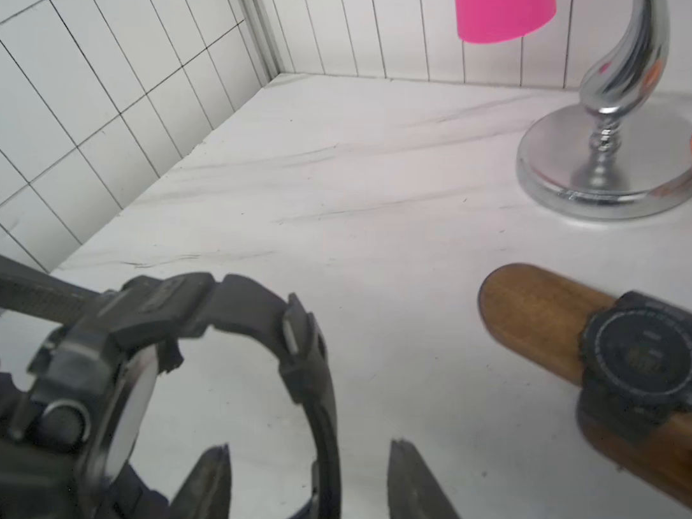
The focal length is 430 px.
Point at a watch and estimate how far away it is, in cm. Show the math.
Location: (652, 370)
Endpoints: (615, 433), (673, 305)
Size in the image = √((673 - 615)² + (433 - 305)²) = 141 px
Real size ≈ 6.5 cm
Distance = focal length · real size / size in the image = 430 · 6.5 / 141 = 19.8 cm
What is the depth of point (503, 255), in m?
0.39
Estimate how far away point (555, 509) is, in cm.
25.1
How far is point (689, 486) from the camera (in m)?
0.23
